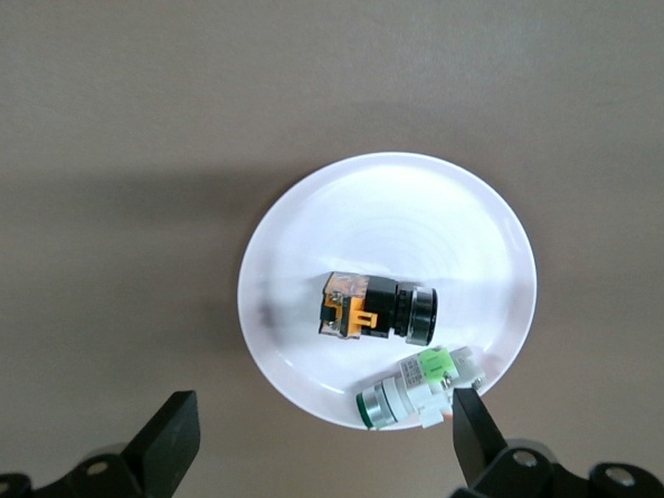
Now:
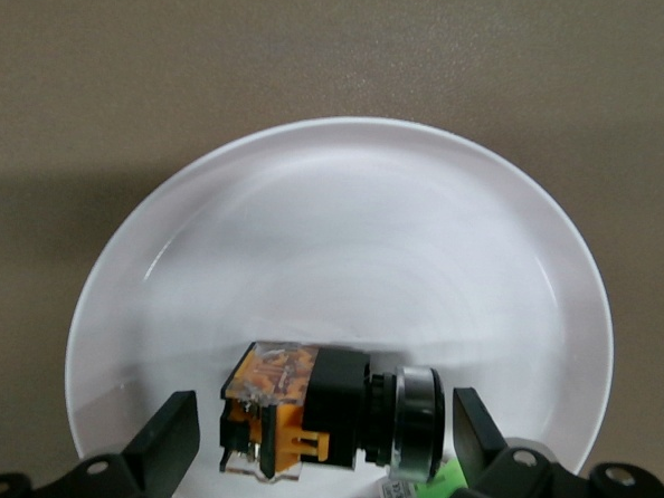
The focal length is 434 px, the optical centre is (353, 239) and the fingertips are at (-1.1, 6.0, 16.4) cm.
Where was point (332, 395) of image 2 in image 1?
[379, 295]
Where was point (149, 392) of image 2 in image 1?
[271, 297]
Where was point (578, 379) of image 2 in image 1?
[519, 303]
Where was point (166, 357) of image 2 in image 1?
[282, 278]
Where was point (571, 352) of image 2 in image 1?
[516, 287]
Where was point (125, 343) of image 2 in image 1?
[262, 268]
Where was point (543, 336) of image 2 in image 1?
[500, 278]
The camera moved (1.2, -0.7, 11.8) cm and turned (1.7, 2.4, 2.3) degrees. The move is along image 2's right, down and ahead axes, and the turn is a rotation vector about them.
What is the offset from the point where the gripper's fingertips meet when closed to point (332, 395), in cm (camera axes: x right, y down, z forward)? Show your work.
In image 1: (379, 295)
Lens distortion: small
With the camera's turn undone = (379, 295) rotated by (-1.7, -2.4, -2.3) degrees = (363, 307)
Parallax in y = 307 - 395 = -88 px
Pixels from centre = 307 - 239 = 68 px
Depth = (focal length × move down - pixels from centre × move ahead) / parallax = (434 × (-0.7) - 68 × 11.8) / (-88) = (-303.8 - 802.4) / (-88) = -1106.2 / (-88) = 12.6 cm
Right of the camera = (x - centre x) × depth / focal length = (332 - 353) × 12.6 / 434 = -0.6 cm
Down from the camera = (y - centre y) × depth / focal length = (395 - 239) × 12.6 / 434 = 4.5 cm
Offset = (right, down, depth) - fingertips = (-0.6, 4.5, 12.6) - (-1.1, 6.0, 16.4) = (0.5, -1.5, -3.8) cm
Would the fingertips close on that exact spot? no
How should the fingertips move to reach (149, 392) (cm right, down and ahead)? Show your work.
In image 1: (271, 297)
Lens distortion: small
With the camera's turn undone = (271, 297) rotated by (-1.7, -2.4, -2.3) degrees = (254, 314)
Parallax in x = 254 - 149 = 105 px
Pixels from centre = 254 - 353 = -99 px
Depth = (focal length × move right - pixels from centre × move ahead) / parallax = (434 × 1.2 - (-99) × 11.8) / 105 = (520.8 - (-1168.2)) / 105 = 1689 / 105 = 16.1 cm
Right of the camera = (x - centre x) × depth / focal length = (149 - 353) × 16.1 / 434 = -7.6 cm
Down from the camera = (y - centre y) × depth / focal length = (392 - 239) × 16.1 / 434 = 5.7 cm
Offset = (right, down, depth) - fingertips = (-7.6, 5.7, 16.1) - (-1.1, 6.0, 16.4) = (-6.5, -0.3, -0.3) cm
Would the fingertips close on that exact spot? no
